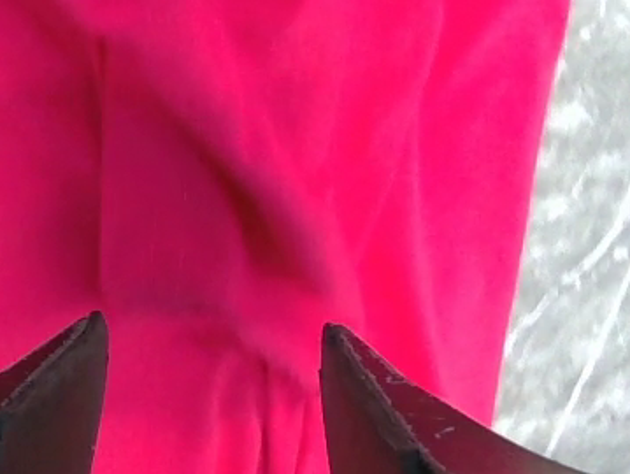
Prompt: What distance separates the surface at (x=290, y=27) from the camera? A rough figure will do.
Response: 7 inches

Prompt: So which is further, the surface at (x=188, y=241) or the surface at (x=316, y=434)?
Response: the surface at (x=316, y=434)

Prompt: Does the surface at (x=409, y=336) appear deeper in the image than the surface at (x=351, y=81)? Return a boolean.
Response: true

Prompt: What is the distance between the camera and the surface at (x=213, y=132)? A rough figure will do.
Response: 7 inches

